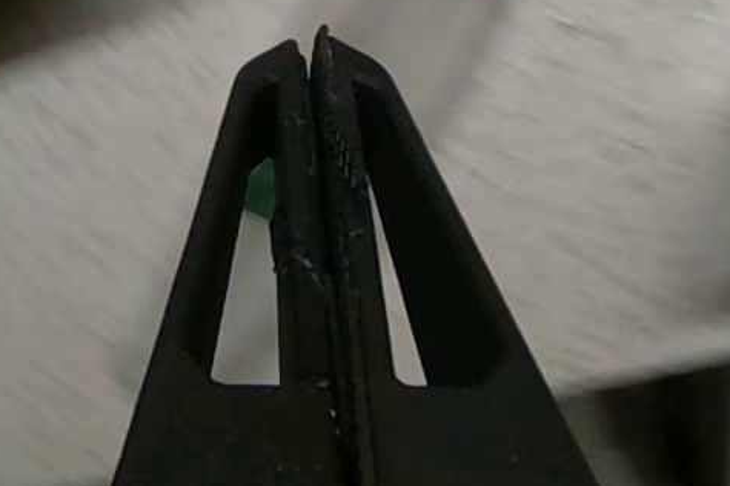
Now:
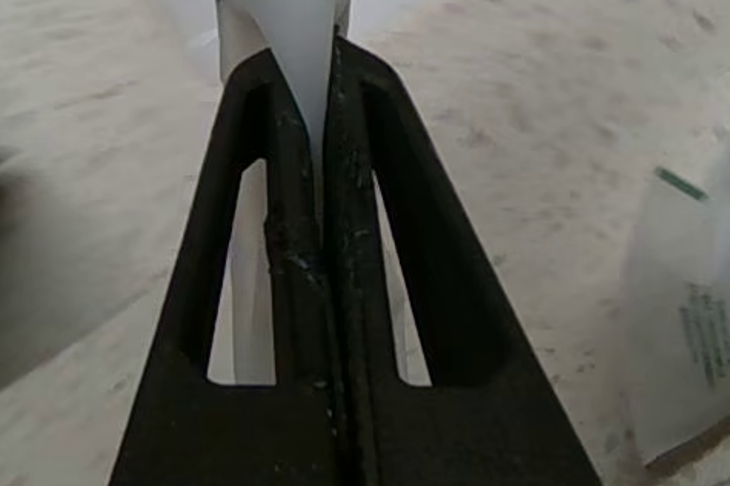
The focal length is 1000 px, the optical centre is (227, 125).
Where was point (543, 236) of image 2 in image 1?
[671, 25]
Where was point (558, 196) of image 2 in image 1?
out of view
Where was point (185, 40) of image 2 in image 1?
out of view
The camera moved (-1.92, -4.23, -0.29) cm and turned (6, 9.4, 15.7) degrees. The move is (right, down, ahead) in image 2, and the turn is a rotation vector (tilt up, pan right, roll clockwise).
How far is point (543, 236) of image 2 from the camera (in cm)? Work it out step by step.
Match in image 1: (671, 25)
Lens distortion: small
With the camera's turn undone = (671, 25) rotated by (-6, -9.4, -15.7) degrees = (459, 44)
Disparity in y = 44 - 236 = -192 px
Pixels from centre = 44 - 125 = -81 px
Depth = (focal length · move down - pixels from centre · move ahead) / disparity = (1000 · (-4.23) - (-81) · (-0.29)) / (-192) = (-4230 - 23.49) / (-192) = -4253.49 / (-192) = 22.2 cm
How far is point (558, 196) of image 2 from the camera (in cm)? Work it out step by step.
Match in image 1: out of view, so can't triangulate
Estimated depth ≈ 21.8 cm
